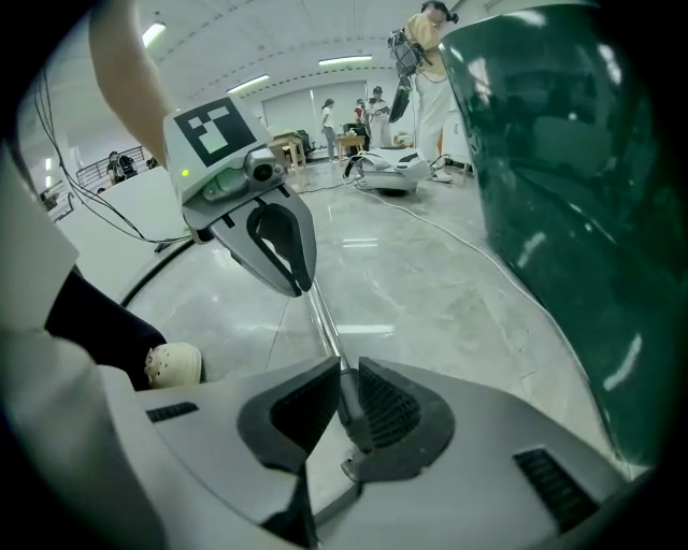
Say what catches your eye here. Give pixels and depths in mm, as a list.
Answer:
- wand (324, 323): 283 mm

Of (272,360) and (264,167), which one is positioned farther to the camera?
(272,360)

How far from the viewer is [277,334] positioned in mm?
271

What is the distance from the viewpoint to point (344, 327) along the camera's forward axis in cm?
27.5

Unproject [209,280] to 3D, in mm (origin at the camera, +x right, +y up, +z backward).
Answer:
(-419, -17, -410)

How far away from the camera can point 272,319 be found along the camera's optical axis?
0.976ft

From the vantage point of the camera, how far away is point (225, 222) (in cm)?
12.0

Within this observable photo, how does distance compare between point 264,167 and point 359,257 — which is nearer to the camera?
point 264,167

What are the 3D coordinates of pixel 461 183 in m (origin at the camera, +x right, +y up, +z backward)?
(0.977, 0.779, -1.086)

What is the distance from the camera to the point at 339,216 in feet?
2.14

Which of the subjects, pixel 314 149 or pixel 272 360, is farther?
pixel 314 149

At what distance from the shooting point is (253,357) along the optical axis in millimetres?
240

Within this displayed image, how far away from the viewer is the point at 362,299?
31.7cm

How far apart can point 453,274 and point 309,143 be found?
6.12 m

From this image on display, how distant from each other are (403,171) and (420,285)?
547 mm

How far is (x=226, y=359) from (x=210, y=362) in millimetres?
39

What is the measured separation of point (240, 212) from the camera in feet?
0.42

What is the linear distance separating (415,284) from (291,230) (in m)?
0.27
